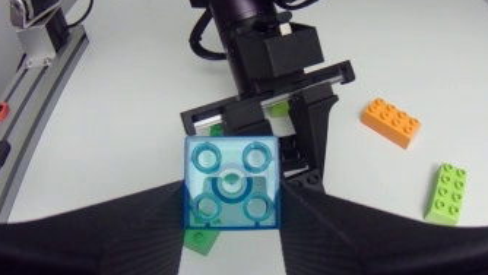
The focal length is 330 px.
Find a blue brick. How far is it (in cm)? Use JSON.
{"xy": [237, 185], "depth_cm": 10.5}
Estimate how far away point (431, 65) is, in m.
0.440
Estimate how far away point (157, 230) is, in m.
0.069
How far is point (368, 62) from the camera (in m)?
0.452
